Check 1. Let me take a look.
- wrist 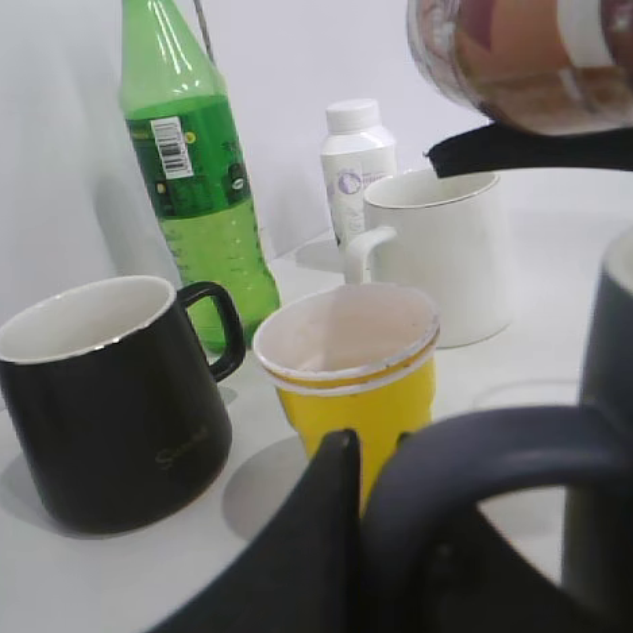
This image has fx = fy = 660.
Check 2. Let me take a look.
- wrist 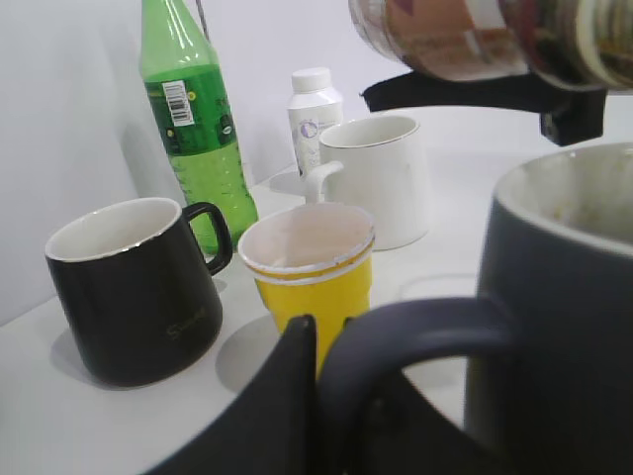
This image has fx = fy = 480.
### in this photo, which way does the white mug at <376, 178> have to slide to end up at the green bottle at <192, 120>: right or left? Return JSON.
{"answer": "left"}

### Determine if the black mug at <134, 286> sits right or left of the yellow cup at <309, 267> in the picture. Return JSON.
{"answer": "left"}

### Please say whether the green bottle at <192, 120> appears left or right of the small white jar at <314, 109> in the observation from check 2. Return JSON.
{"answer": "left"}

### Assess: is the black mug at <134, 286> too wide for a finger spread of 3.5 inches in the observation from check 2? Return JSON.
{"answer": true}

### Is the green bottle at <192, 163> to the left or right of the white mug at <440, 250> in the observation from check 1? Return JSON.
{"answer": "left"}

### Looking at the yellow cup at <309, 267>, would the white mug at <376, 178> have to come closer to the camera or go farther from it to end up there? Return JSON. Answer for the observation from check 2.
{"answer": "closer"}

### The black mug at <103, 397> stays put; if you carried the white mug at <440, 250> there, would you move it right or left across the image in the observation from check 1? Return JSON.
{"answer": "left"}

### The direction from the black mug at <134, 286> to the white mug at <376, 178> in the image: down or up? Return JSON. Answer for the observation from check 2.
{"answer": "up"}

